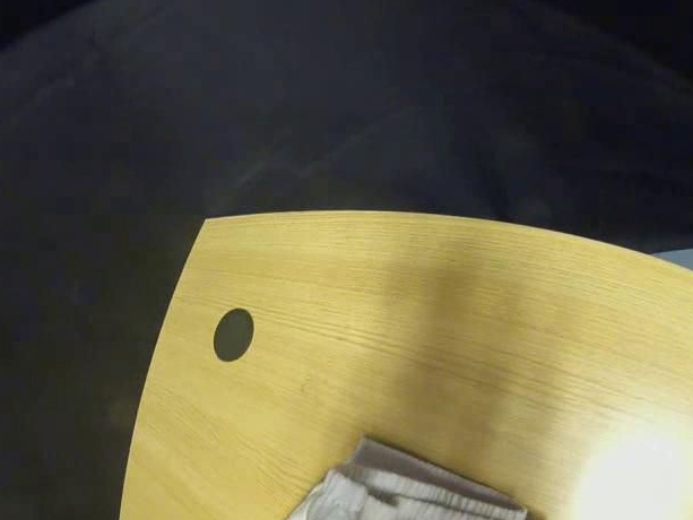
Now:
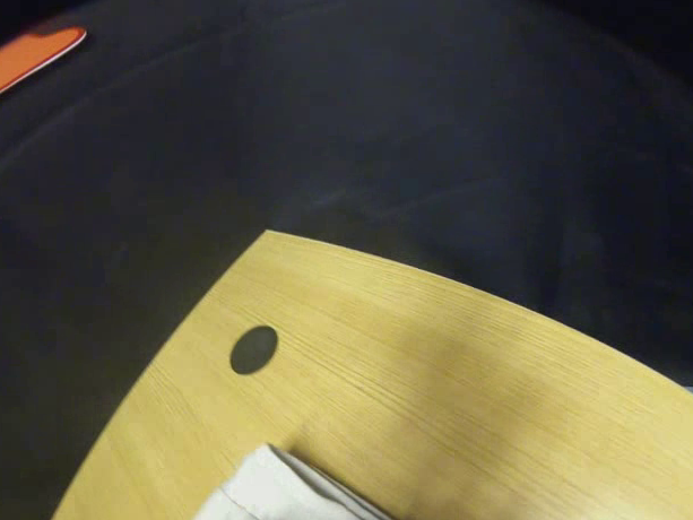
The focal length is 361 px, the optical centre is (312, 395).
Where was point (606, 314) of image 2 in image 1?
[565, 205]
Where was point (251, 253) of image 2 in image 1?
[199, 246]
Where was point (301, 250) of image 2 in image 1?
[244, 227]
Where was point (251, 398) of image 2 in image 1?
[246, 380]
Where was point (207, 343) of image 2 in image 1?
[189, 342]
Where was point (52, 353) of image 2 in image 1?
[50, 401]
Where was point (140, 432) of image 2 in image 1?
[161, 445]
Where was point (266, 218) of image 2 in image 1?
[200, 209]
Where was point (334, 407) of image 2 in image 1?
[326, 365]
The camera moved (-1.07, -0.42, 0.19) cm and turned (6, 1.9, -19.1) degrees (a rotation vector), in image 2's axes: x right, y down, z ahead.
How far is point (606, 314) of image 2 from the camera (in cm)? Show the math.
Match in image 1: (565, 205)
Lens distortion: too large to triangulate
Depth by eye ≈ 55.1 cm
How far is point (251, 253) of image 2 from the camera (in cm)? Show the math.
Match in image 1: (199, 246)
Lens distortion: too large to triangulate
Depth by eye ≈ 39.3 cm
